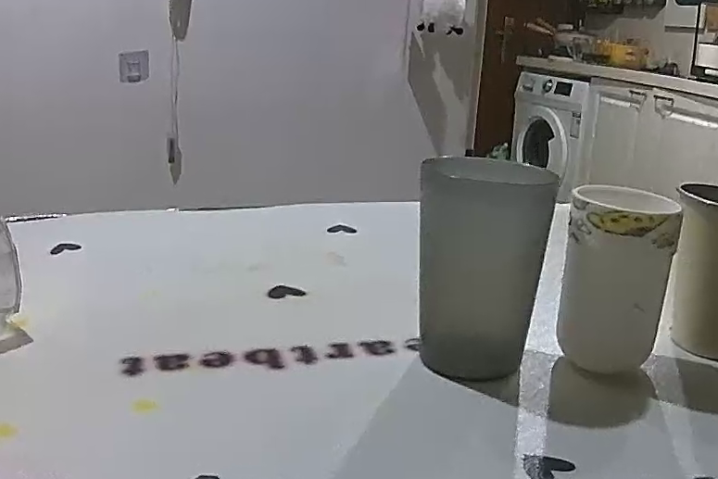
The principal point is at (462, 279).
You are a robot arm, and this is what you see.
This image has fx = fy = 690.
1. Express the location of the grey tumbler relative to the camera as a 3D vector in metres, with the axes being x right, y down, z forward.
0.015, -0.055, 0.343
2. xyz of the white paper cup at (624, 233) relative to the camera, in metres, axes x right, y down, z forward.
0.090, -0.047, 0.357
